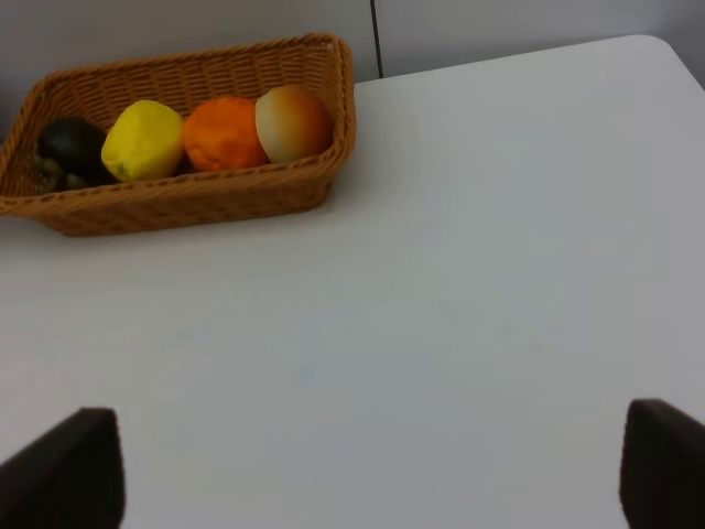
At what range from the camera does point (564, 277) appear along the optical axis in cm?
46.6

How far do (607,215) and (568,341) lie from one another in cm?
12.0

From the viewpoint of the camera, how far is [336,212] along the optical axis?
547mm

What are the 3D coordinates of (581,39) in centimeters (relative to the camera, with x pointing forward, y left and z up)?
(65.8, -22.6, 22.6)

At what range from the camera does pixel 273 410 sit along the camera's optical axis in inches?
17.05

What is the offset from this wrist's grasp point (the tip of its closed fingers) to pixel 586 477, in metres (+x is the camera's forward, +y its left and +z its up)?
(0.254, -0.127, -0.085)

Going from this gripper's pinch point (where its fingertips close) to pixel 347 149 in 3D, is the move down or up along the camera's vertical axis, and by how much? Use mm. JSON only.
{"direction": "up", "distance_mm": 121}

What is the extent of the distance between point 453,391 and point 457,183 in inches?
7.73

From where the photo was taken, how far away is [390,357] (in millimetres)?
445

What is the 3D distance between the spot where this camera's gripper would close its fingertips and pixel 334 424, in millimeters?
307

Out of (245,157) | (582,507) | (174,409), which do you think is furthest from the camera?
(245,157)

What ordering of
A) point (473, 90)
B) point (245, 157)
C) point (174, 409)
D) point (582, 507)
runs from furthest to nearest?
point (473, 90) → point (245, 157) → point (174, 409) → point (582, 507)

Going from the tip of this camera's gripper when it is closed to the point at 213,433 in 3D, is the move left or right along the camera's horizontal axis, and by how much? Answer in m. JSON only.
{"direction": "left", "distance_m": 0.093}

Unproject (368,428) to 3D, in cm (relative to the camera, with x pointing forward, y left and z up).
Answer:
(41.4, -1.1, -9.9)

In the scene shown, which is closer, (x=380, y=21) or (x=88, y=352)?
(x=88, y=352)

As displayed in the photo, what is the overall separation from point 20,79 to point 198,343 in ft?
1.24

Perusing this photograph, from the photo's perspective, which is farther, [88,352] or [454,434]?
[88,352]

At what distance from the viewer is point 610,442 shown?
0.38 m

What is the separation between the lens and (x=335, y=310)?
18.89 inches

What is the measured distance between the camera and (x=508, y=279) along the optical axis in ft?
1.55

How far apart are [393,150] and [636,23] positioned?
0.907 ft

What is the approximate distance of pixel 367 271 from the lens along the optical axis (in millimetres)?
499

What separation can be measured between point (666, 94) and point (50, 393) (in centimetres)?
55.1

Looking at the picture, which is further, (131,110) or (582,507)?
(131,110)

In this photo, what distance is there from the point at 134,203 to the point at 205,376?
0.466ft

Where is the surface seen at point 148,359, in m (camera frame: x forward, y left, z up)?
(0.477, 0.145, -0.065)

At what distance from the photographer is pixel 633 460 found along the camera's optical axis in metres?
0.12
